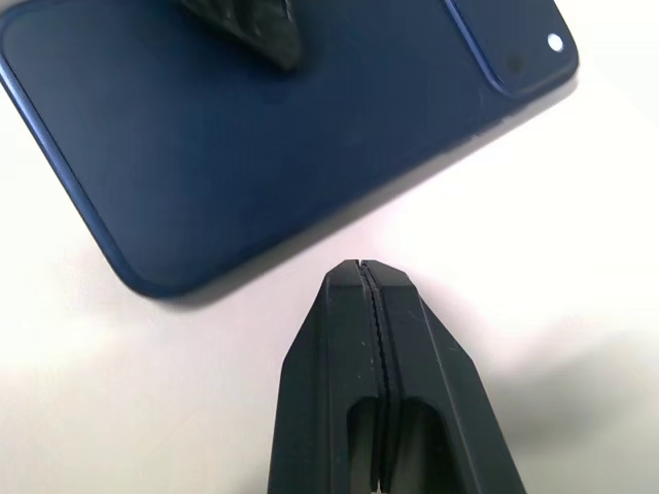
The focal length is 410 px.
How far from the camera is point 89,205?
0.097 meters

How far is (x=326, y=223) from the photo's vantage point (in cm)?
11.3

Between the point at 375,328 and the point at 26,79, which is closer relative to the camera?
the point at 375,328

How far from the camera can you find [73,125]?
9.8 centimetres

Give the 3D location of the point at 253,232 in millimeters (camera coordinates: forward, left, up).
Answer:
(105, 18, 4)

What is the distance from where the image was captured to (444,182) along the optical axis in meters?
0.124

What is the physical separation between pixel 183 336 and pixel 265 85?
69mm

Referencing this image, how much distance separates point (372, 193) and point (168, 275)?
5.9 centimetres

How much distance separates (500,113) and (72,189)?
0.125 m

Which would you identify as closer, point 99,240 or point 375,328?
point 375,328

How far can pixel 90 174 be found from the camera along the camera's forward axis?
0.098m

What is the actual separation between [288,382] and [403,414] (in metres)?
0.017

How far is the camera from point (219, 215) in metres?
0.103

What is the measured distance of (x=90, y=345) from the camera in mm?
100

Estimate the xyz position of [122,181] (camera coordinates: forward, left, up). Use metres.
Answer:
(0.099, 0.049, 0.016)

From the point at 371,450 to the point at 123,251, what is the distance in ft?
0.241

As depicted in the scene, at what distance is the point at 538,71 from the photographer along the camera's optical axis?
13.1cm

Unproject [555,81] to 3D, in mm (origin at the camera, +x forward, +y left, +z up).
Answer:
(134, -77, 55)

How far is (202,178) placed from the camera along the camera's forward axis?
0.337ft

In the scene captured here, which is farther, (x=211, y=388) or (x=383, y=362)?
(x=211, y=388)

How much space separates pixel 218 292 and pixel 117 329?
0.086 ft
